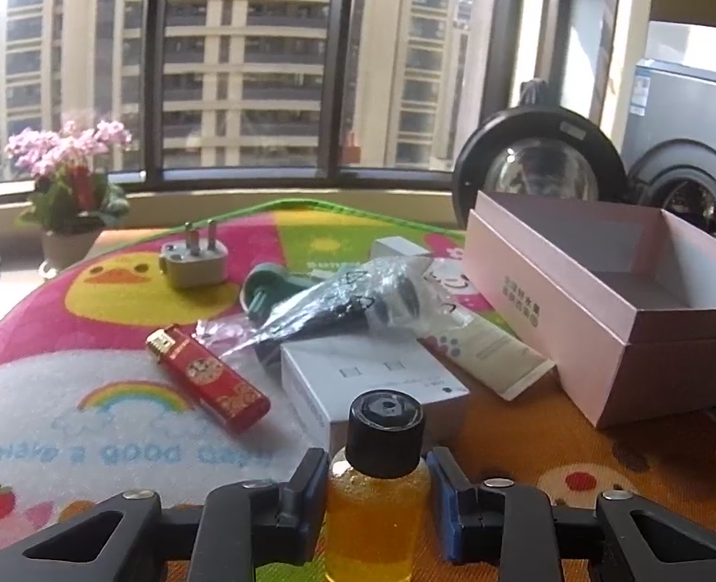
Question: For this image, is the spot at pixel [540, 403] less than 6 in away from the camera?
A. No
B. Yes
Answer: A

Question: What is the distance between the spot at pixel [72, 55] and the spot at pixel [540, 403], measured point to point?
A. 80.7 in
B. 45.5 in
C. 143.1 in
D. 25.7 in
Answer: A

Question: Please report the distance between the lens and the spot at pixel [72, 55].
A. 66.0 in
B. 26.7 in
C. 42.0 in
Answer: A

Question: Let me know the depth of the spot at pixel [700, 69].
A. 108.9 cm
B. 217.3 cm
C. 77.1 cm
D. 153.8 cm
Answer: A

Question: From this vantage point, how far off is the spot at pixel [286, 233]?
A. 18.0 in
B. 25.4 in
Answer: A

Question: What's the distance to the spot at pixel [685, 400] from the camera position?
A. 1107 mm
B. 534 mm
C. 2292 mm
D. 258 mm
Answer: D

